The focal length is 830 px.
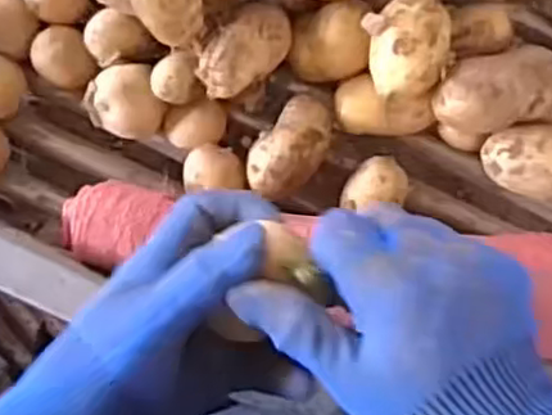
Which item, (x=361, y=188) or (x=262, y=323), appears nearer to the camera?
(x=262, y=323)

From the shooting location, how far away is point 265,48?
43.8 centimetres

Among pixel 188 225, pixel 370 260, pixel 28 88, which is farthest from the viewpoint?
pixel 28 88

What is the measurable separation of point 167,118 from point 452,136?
0.538 ft

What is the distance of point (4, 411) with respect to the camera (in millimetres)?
333

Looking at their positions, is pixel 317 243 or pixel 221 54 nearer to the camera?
pixel 317 243

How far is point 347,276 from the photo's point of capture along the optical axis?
0.322m

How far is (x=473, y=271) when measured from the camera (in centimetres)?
32.4

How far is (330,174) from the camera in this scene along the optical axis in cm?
48.6

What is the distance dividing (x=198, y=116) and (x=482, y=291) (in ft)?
0.692

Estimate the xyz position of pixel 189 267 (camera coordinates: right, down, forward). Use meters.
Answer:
(-0.035, 0.025, 0.339)

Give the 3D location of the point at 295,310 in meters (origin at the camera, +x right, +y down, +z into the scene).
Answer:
(0.008, 0.041, 0.332)

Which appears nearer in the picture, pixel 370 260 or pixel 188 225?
pixel 370 260

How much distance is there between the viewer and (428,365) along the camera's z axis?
0.311 meters

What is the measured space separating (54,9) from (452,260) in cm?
27.1

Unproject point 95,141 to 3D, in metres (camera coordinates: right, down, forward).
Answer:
(-0.105, -0.038, 0.491)

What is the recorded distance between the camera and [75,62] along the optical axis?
0.471m

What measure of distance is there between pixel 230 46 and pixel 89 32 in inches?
3.41

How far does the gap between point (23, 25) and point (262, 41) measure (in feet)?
0.460

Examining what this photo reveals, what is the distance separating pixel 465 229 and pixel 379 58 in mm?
118

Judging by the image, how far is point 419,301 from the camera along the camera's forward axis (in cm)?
31.0

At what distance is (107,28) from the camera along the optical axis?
459 millimetres

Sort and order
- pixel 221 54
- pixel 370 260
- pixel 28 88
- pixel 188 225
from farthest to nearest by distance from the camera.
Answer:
pixel 28 88, pixel 221 54, pixel 188 225, pixel 370 260
